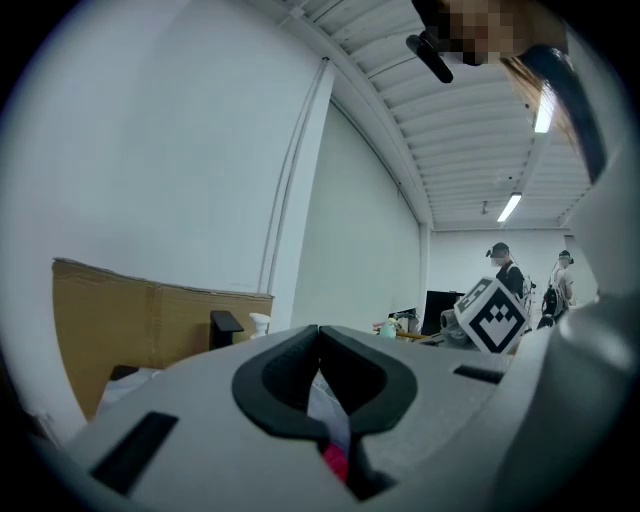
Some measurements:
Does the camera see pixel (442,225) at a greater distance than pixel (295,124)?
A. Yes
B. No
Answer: A.
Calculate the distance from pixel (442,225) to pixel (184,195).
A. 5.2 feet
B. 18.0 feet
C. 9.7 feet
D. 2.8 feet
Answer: B.
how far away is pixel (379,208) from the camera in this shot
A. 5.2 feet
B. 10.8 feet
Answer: A.
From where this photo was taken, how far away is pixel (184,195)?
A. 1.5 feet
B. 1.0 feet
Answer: B.
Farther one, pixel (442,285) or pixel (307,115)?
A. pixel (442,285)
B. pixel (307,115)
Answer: A.
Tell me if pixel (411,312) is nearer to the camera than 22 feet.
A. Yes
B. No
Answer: A.
